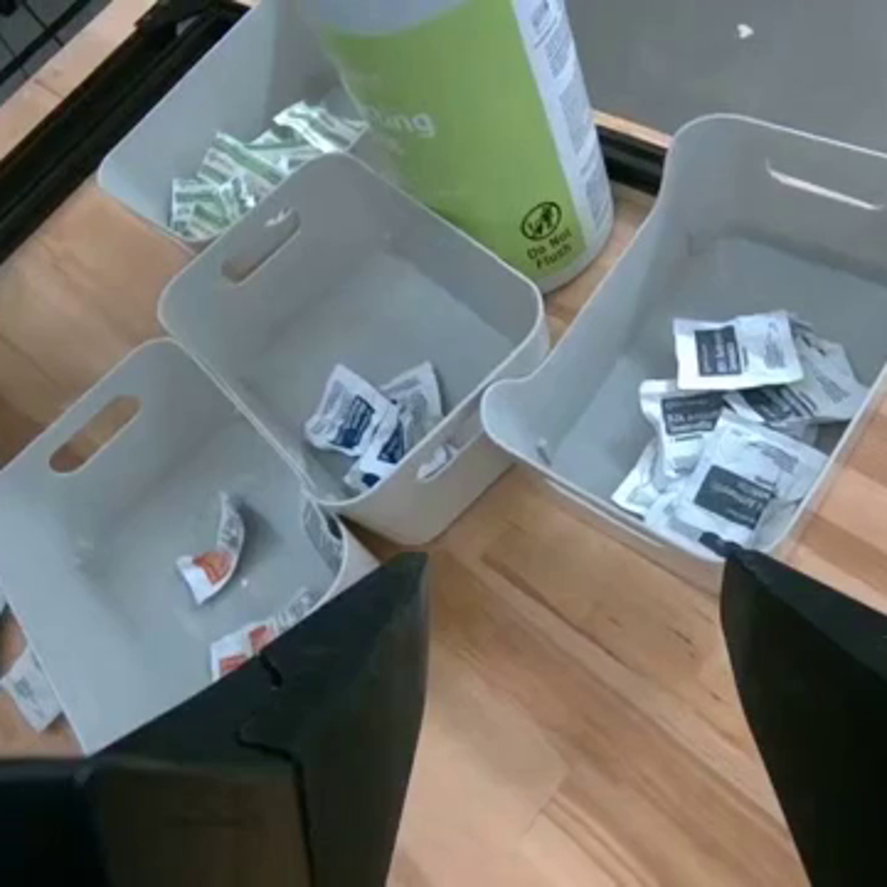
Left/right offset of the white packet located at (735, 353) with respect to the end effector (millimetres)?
97 mm to the right.
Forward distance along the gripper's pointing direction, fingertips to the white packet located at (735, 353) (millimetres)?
280 mm.
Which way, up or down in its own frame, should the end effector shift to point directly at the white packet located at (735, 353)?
Down.
